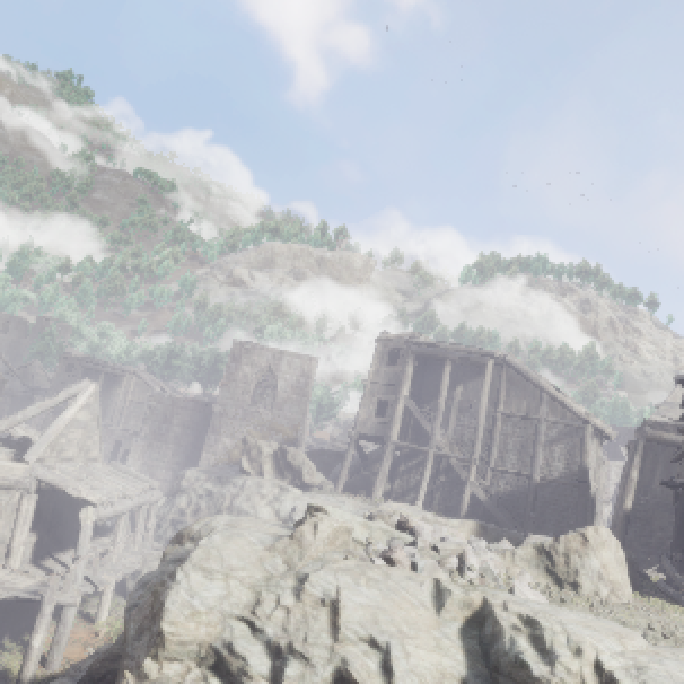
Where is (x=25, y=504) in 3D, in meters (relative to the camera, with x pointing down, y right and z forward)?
(5.08, -9.91, 25.08)

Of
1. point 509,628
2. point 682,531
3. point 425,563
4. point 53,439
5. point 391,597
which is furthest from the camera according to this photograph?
point 53,439

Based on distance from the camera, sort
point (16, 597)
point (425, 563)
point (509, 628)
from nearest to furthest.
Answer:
point (509, 628) → point (425, 563) → point (16, 597)

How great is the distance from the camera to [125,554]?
31833mm

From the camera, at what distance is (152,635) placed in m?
12.3

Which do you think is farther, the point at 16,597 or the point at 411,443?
the point at 411,443

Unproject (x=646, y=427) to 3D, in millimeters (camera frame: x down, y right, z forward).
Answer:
(3399, 12107, 27921)

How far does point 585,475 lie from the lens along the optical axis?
35.5m

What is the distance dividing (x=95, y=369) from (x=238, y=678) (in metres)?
69.0

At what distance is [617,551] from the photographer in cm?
1629

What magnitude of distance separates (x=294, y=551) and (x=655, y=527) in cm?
1857

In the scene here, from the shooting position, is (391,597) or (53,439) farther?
(53,439)

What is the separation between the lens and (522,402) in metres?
38.1

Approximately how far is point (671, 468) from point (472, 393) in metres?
14.0

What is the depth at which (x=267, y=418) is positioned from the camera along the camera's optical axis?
169 feet

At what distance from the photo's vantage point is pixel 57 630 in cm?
2453

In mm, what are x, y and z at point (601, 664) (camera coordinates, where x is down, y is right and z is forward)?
(4355, 3577, 10046)

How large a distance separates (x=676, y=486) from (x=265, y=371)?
36141 millimetres

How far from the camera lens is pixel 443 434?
3868 cm

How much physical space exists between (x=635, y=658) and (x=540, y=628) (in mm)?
1343

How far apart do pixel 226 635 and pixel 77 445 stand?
20.1 metres

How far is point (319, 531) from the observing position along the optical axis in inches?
524

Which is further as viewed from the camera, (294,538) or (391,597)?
(294,538)
